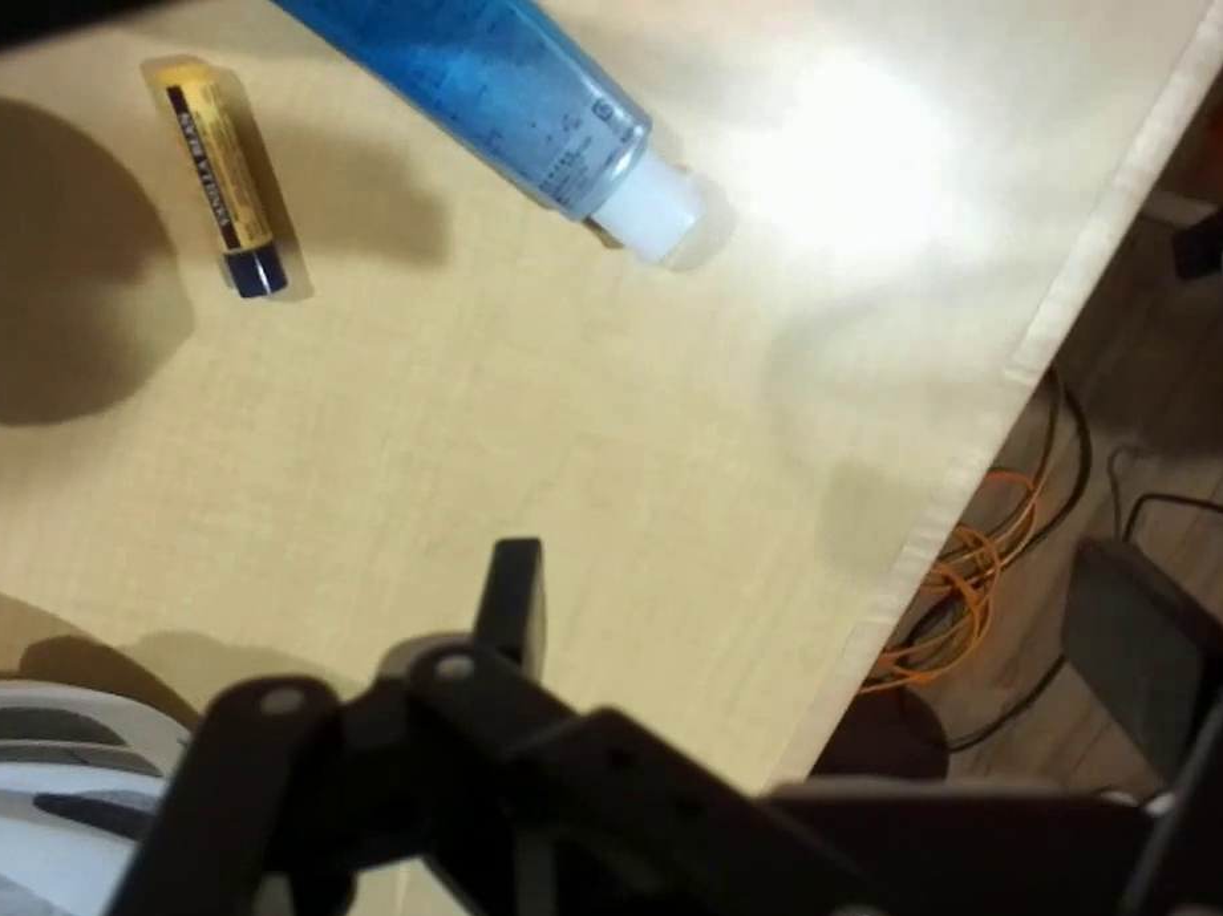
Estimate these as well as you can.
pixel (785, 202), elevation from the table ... 0 mm
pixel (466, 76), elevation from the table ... 21 mm
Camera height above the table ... 328 mm
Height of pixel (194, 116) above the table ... 16 mm
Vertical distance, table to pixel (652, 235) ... 28 mm
